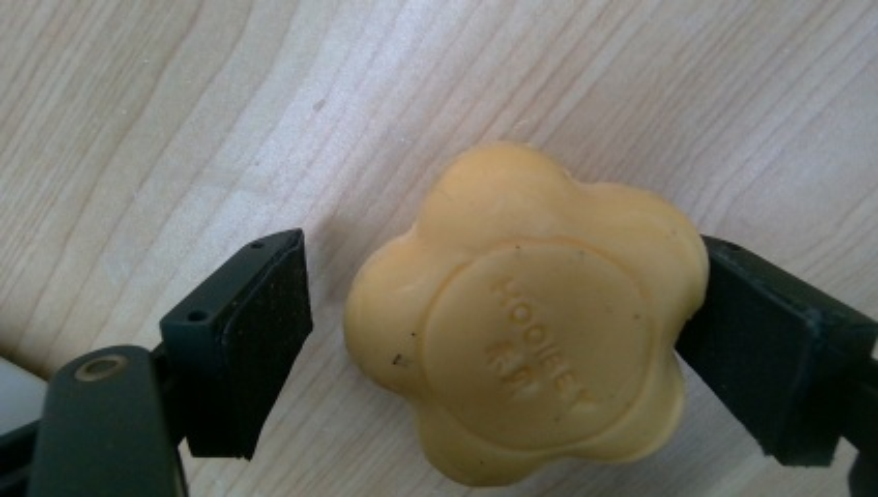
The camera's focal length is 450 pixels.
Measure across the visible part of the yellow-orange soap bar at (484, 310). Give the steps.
Real span: about 5.8 cm
Edges: (362, 265), (680, 384)
Span in pixels = sqrt((680 - 362)^2 + (384 - 265)^2) = 340 px
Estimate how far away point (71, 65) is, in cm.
10.0
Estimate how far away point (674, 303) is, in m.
0.072
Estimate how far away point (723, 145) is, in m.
0.097
